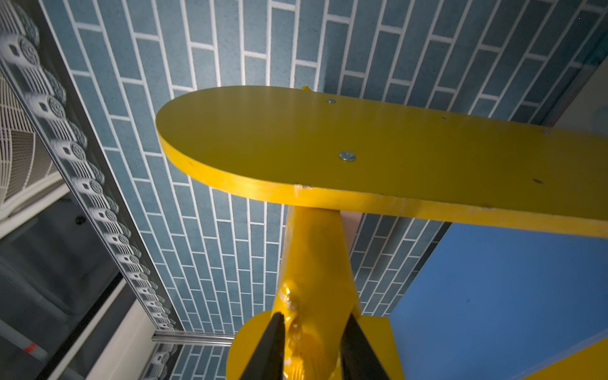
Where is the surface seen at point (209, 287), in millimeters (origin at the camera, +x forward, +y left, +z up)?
(689, 320, -270)

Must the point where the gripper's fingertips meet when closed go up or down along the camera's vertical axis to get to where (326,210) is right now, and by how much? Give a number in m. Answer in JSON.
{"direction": "up", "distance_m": 0.045}

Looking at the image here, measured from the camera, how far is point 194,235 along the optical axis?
55.4 centimetres

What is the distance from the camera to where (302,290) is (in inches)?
3.14

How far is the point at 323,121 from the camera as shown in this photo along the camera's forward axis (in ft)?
0.582

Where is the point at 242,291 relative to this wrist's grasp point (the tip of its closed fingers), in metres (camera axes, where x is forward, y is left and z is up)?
(0.608, 0.218, -0.235)

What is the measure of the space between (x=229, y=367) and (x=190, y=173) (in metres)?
0.088

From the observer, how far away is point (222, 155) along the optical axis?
11.4 centimetres

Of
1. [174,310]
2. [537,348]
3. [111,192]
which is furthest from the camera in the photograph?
[174,310]

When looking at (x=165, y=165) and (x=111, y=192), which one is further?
(x=111, y=192)

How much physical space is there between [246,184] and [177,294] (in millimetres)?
793

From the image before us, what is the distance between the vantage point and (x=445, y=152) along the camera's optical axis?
0.527 ft

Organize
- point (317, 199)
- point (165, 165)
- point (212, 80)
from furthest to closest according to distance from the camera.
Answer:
point (165, 165) > point (212, 80) > point (317, 199)

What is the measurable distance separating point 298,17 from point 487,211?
0.344 metres

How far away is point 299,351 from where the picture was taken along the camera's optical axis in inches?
2.83

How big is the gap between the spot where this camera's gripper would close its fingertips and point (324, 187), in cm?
5.7

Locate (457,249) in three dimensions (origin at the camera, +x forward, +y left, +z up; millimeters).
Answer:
(370, -256, -82)

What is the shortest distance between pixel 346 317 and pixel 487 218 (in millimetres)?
95

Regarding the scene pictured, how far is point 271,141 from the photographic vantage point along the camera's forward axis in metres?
0.136

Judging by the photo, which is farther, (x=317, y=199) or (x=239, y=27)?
(x=239, y=27)

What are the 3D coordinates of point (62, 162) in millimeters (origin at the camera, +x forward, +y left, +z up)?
(432, 497, 67)

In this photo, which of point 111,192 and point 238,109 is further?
point 111,192

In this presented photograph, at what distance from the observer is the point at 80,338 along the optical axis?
159.7 centimetres

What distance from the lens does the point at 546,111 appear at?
386 millimetres

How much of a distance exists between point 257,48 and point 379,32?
0.189 metres

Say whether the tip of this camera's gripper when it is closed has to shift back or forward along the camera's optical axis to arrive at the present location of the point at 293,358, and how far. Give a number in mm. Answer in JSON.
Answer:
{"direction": "back", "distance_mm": 22}

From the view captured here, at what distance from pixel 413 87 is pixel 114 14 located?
474 millimetres
